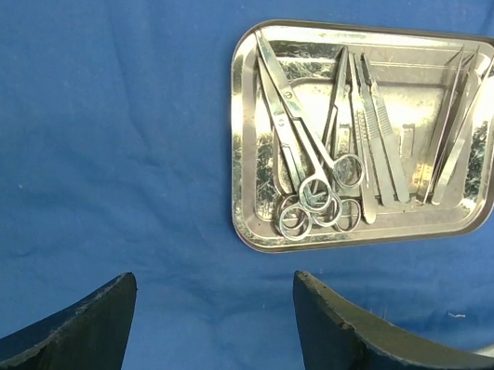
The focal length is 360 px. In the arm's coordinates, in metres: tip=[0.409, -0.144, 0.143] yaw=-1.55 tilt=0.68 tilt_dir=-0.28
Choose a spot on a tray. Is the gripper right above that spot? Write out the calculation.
Tray: at (413, 65)
Where the gripper would land: (182, 218)
Gap right in the picture: about 0.184 m
Gap up in the picture: about 0.115 m
Picture right, in the arm's axes = (cos(yaw), sin(yaw)) = (cos(-1.55), sin(-1.55)) = (0.021, -1.000)
Picture up, in the arm's axes = (-sin(yaw), cos(yaw)) = (1.000, 0.021)
Move = gap right * picture right + gap up * picture up = 0.184 * (0.021, -1.000) + 0.115 * (1.000, 0.021) = (0.119, -0.182) m
New position = tip + move = (0.409, -0.144) + (0.119, -0.182) = (0.528, -0.326) m
Distance to move = sqrt(0.119^2 + (-0.182)^2) = 0.217 m
Lined up (within 0.02 m)? 0.217 >= 0.02, so no
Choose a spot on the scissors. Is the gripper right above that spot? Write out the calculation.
Scissors: at (310, 139)
Where the gripper would land: (182, 218)
Gap right in the picture: about 0.098 m
Gap up in the picture: about 0.056 m
Picture right, in the arm's axes = (cos(yaw), sin(yaw)) = (cos(-1.55), sin(-1.55)) = (0.021, -1.000)
Picture up, in the arm's axes = (-sin(yaw), cos(yaw)) = (1.000, 0.021)
Move = gap right * picture right + gap up * picture up = 0.098 * (0.021, -1.000) + 0.056 * (1.000, 0.021) = (0.058, -0.097) m
New position = tip + move = (0.409, -0.144) + (0.058, -0.097) = (0.467, -0.241) m
Distance to move = sqrt(0.058^2 + (-0.097)^2) = 0.113 m
Lined up (within 0.02 m)? 0.113 >= 0.02, so no
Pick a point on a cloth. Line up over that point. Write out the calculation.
Cloth: at (81, 151)
Where the gripper would land: (182, 218)
Gap right in the picture: about -0.065 m
Gap up in the picture: about 0.048 m
Picture right, in the arm's axes = (cos(yaw), sin(yaw)) = (cos(-1.55), sin(-1.55)) = (0.021, -1.000)
Picture up, in the arm's axes = (-sin(yaw), cos(yaw)) = (1.000, 0.021)
Move = gap right * picture right + gap up * picture up = -0.065 * (0.021, -1.000) + 0.048 * (1.000, 0.021) = (0.047, 0.066) m
New position = tip + move = (0.409, -0.144) + (0.047, 0.066) = (0.456, -0.078) m
Distance to move = sqrt(0.047^2 + 0.066^2) = 0.081 m
Lined up before the move (within 0.02 m)? 0.081 >= 0.02, so no
